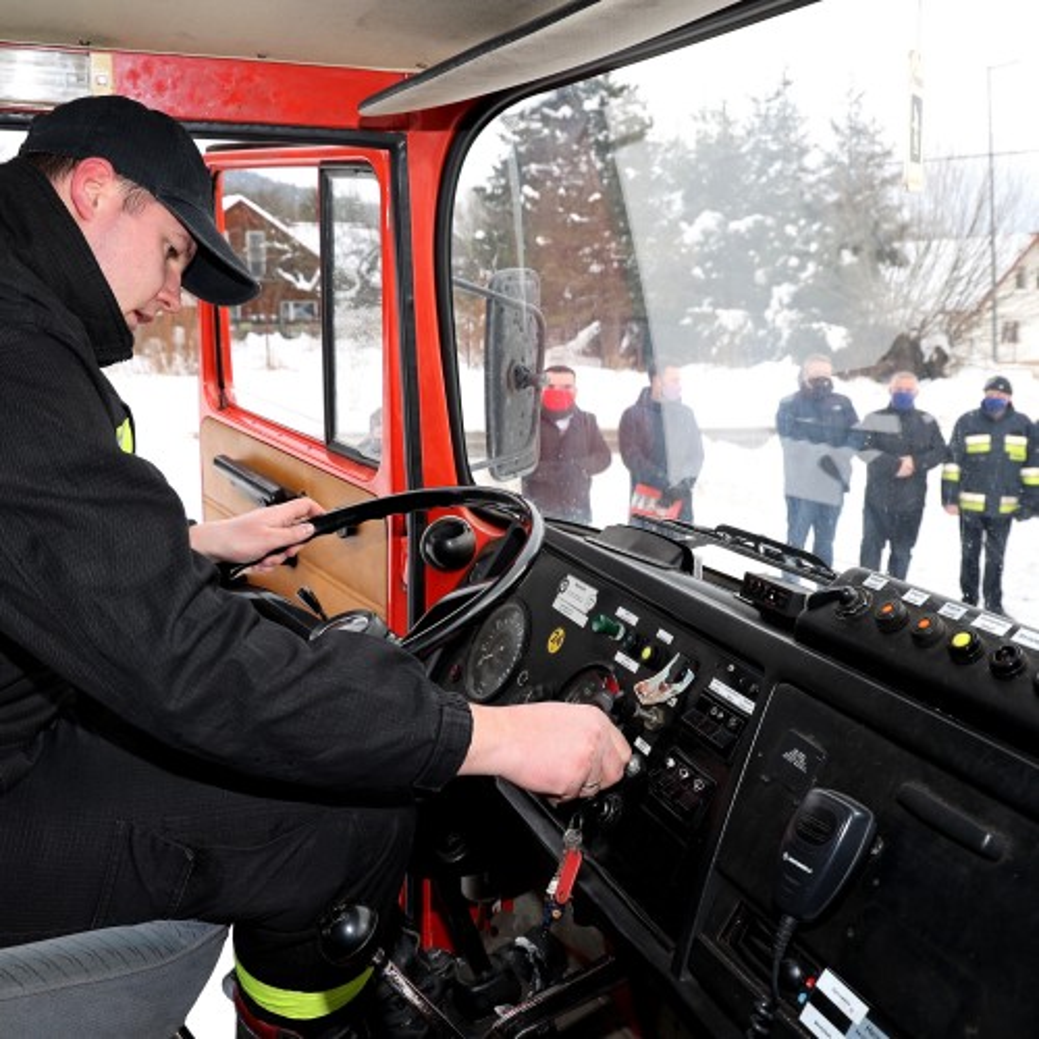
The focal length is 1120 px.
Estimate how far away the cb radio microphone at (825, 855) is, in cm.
118.8
